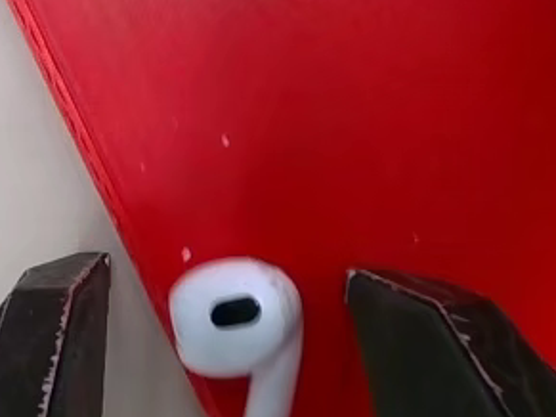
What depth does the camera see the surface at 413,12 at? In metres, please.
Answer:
0.108
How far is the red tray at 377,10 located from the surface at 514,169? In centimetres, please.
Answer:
3.0
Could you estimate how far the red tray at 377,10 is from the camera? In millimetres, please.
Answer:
107
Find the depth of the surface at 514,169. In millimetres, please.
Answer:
113
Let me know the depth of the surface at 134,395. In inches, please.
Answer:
4.3
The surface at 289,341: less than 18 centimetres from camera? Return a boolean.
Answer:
True
